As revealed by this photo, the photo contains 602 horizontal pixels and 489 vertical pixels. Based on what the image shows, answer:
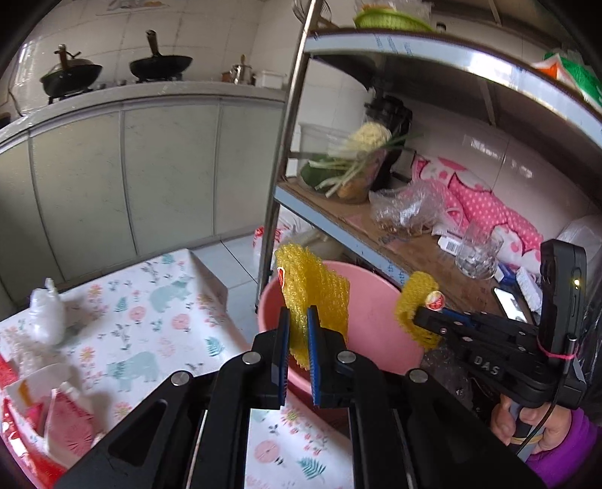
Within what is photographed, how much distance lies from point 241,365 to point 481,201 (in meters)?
0.618

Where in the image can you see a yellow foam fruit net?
(312, 291)

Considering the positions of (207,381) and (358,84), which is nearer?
(207,381)

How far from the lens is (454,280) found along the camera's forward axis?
33.9 cm

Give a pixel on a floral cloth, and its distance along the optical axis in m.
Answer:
[150, 301], 0.243 m

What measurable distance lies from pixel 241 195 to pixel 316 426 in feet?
3.448

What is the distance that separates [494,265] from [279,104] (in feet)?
3.340

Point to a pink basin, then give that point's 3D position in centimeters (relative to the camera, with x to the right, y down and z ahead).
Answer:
[372, 312], at (12.4, 9.6, 37.4)

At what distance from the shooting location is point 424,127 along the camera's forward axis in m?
0.572

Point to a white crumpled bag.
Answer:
[46, 319]

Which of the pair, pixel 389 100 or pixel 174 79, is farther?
pixel 174 79

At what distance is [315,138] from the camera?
0.457 m

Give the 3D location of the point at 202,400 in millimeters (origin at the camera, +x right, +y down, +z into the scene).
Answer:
(-34, 51, 65)

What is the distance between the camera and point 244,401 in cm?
6.1

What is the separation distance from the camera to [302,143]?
0.482 meters

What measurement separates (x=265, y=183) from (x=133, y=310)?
996 mm

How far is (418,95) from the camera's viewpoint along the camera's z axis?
536 mm

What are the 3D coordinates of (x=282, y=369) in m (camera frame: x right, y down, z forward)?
(-0.006, 0.042, 0.079)

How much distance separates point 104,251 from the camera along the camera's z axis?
2.347 feet

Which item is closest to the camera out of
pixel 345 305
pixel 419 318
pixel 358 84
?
pixel 345 305

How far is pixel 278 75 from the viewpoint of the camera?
2.495 feet
